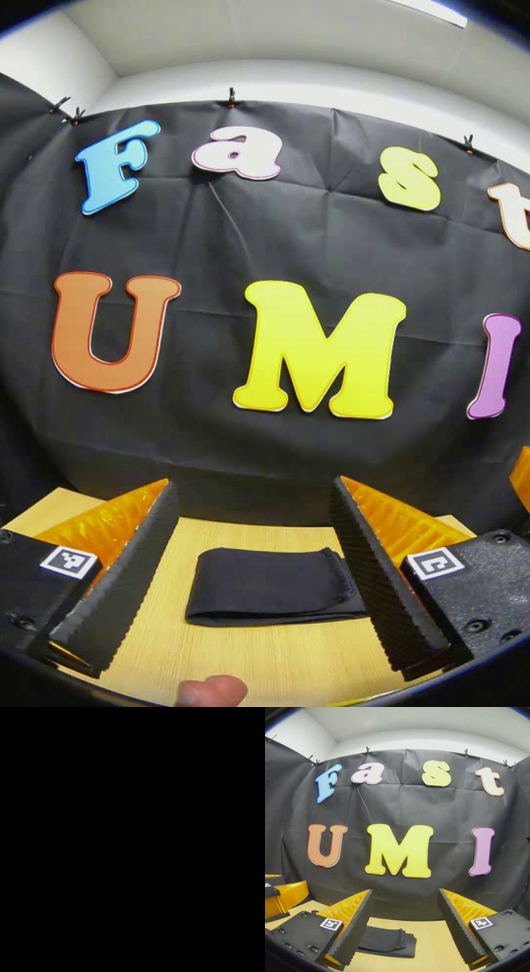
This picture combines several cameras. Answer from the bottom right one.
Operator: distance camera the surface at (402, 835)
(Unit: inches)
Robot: 25
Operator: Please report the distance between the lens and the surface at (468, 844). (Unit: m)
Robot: 0.58
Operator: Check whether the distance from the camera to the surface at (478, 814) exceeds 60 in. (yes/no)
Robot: No
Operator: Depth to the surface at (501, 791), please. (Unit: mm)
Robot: 554
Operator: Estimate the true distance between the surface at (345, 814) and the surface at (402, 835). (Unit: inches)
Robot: 15
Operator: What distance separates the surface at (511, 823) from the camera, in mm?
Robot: 524
